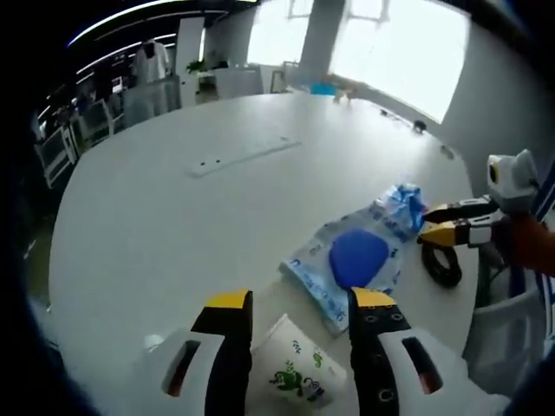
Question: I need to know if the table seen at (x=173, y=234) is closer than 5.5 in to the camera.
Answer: no

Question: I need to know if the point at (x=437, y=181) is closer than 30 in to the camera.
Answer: yes

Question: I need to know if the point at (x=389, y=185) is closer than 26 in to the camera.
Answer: yes

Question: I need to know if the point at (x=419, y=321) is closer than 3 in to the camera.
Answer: no

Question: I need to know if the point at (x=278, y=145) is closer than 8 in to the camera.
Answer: no

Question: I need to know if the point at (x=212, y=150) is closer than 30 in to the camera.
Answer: yes

